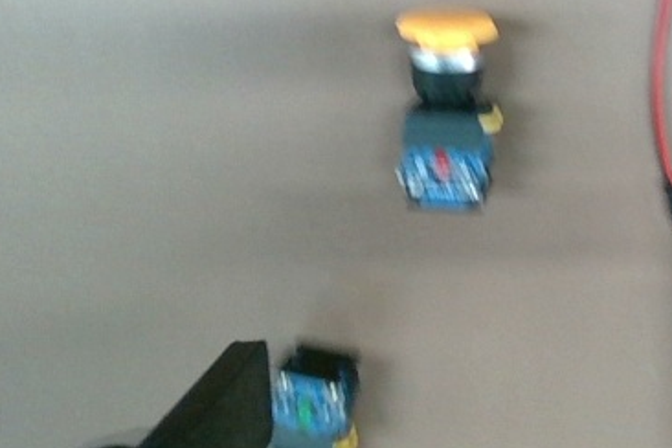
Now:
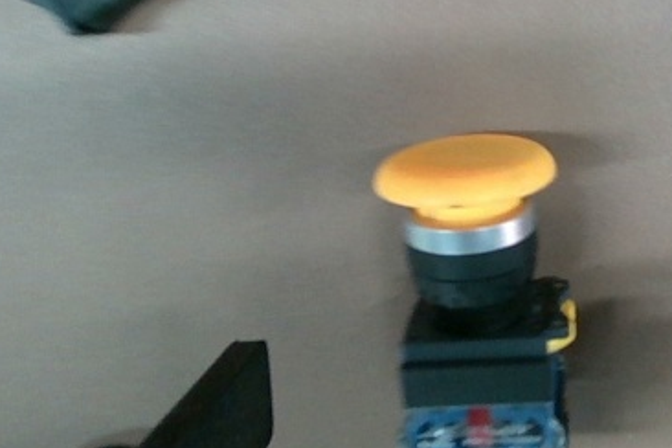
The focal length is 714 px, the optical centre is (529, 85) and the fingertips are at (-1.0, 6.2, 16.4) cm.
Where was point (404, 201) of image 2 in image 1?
[412, 37]
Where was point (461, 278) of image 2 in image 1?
[439, 84]
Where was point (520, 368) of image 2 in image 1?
[466, 133]
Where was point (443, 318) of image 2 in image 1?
[427, 104]
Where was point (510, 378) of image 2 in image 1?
[460, 136]
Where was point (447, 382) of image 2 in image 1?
[425, 132]
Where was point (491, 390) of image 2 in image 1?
[449, 142]
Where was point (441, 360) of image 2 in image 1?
[424, 121]
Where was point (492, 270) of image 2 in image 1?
[457, 83]
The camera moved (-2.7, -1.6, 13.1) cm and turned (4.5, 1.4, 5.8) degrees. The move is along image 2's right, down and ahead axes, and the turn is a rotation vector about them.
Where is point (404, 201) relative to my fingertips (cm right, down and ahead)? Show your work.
Same point in image 1: (412, 37)
Lens distortion: small
Corrected for the turn = (412, 37) rotated by (-4.5, -1.4, -5.8) degrees = (393, 106)
Disparity in y = 106 − 201 = -95 px
Pixels from centre = 106 − 85 = 21 px
Depth = (focal length × move down − pixels from centre × move ahead) / disparity = (714 × (-1.6) − 21 × 13.1) / (-95) = (-1142.4 − 275.1) / (-95) = -1417.5 / (-95) = 14.9 cm
Right of the camera = (x − centre x) × depth / focal length = (404 − 529) × 14.9 / 714 = -2.6 cm
Down from the camera = (y − centre y) × depth / focal length = (201 − 85) × 14.9 / 714 = 2.4 cm
Offset = (right, down, depth) − fingertips = (-2.6, 2.4, 14.9) − (-1.0, 6.2, 16.4) = (-1.6, -3.8, -1.5) cm
Between the fingers? no
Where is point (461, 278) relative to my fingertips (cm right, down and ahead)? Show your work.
Same point in image 1: (439, 84)
Lens distortion: small
Corrected for the turn = (439, 84) rotated by (-4.5, -1.4, -5.8) degrees = (424, 150)
Disparity in y = 150 − 278 = -128 px
Pixels from centre = 150 − 85 = 65 px
Depth = (focal length × move down − pixels from centre × move ahead) / disparity = (714 × (-1.6) − 65 × 13.1) / (-128) = (-1142.4 − 851.5) / (-128) = -1993.9 / (-128) = 15.6 cm
Right of the camera = (x − centre x) × depth / focal length = (461 − 529) × 15.6 / 714 = -1.5 cm
Down from the camera = (y − centre y) × depth / focal length = (278 − 85) × 15.6 / 714 = 4.2 cm
Offset = (right, down, depth) − fingertips = (-1.5, 4.2, 15.6) − (-1.0, 6.2, 16.4) = (-0.5, -2.0, -0.8) cm
Between the fingers? no
